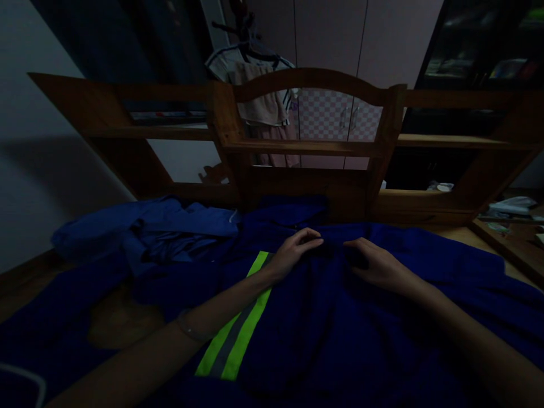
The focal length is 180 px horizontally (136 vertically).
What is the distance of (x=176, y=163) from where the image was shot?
45.79 inches

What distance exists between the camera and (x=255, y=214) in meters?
0.452

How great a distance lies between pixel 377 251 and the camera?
25.0cm

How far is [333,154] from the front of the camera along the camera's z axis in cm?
35.7

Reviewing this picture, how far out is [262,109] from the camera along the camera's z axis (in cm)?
113.2

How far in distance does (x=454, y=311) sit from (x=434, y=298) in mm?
29

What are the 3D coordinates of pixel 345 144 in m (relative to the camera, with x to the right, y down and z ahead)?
(0.173, -0.189, 0.388)

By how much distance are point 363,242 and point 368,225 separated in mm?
120

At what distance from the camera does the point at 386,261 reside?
237 mm

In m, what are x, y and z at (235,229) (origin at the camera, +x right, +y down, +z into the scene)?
(-0.080, 0.080, 0.456)

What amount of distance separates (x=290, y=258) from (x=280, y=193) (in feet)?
1.108

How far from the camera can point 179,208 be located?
46.6 centimetres

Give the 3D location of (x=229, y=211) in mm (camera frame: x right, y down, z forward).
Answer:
(-99, 26, 487)

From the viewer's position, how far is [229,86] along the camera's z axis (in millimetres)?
427

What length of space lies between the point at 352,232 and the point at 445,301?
0.207 m

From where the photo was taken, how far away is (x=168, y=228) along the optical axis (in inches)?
16.94

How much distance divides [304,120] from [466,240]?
1.492 m

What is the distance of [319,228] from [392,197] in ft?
0.788
